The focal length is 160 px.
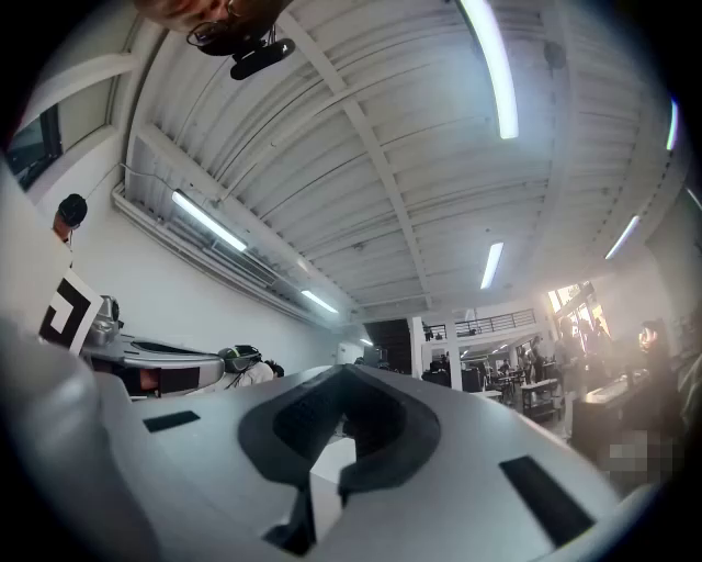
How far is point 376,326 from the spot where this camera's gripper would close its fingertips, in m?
5.092

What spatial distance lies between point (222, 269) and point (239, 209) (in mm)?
1257

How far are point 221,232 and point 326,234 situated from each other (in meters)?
1.399

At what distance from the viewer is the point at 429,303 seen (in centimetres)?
335.5

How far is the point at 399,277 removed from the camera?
9.510 feet

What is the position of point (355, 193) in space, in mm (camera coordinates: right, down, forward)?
(79, -941, 1633)

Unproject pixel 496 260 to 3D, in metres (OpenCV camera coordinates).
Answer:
(1.998, -0.290, 1.788)

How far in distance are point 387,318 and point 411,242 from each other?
2599mm

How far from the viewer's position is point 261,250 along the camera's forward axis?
2518 mm

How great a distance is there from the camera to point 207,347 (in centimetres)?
228.6

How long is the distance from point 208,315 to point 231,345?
71.2 centimetres

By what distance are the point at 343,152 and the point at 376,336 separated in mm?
4795

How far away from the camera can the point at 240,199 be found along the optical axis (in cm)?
170.2

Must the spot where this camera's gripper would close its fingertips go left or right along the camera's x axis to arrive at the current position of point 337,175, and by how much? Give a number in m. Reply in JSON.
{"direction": "left", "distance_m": 0.104}

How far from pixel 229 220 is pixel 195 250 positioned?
0.859 meters

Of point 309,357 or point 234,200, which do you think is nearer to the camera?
point 234,200

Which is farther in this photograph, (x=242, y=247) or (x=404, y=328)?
(x=404, y=328)

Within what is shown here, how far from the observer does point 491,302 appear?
2.987 m

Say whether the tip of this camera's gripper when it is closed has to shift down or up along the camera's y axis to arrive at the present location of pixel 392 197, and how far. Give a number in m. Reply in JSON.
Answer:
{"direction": "up", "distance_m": 0.885}

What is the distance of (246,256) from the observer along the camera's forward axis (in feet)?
8.052

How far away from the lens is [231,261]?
2363 millimetres

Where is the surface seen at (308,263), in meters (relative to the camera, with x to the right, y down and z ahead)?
(-0.662, -0.302, 2.699)

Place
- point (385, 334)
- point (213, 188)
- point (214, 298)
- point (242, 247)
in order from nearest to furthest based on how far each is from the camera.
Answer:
point (213, 188), point (242, 247), point (214, 298), point (385, 334)

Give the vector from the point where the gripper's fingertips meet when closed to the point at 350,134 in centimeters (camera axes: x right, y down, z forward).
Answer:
(2.4, -131.1, 102.5)

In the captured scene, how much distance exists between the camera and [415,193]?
1553mm

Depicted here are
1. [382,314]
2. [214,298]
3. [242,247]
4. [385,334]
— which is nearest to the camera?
[242,247]
